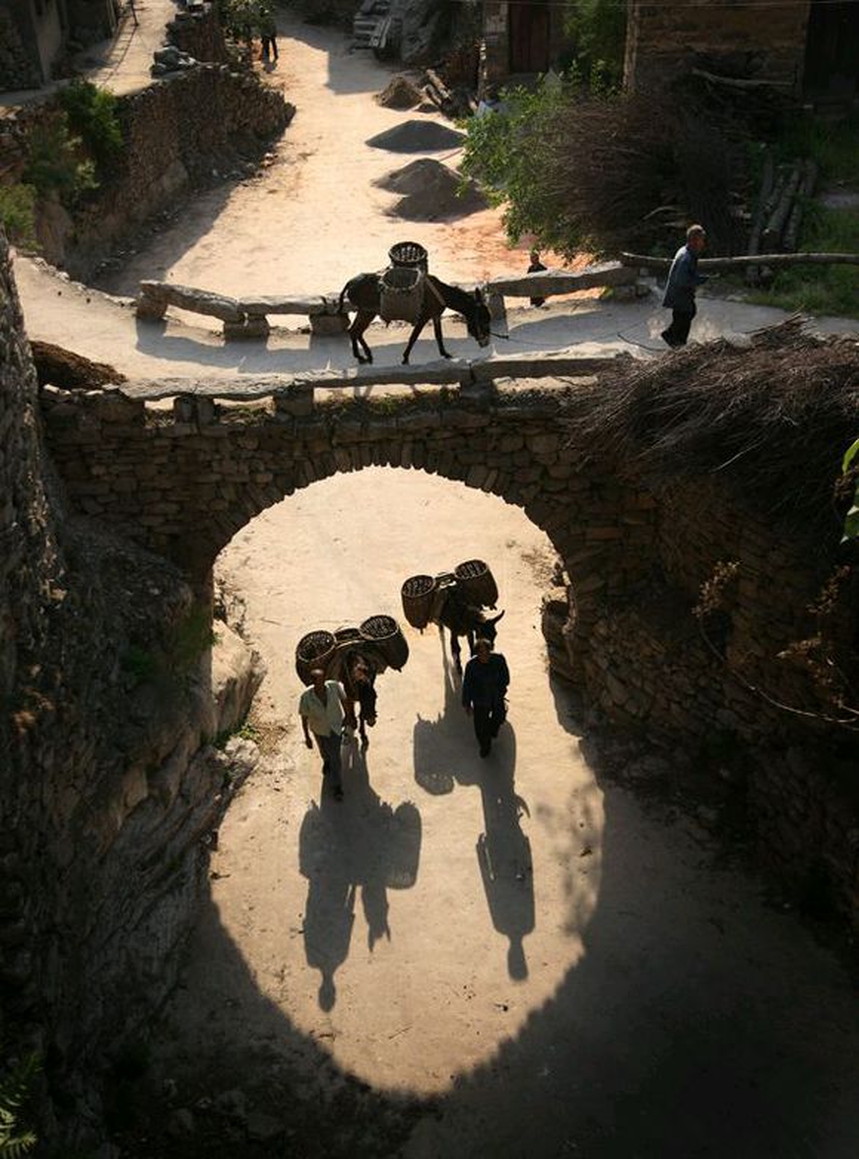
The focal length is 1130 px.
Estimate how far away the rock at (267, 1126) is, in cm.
849.2
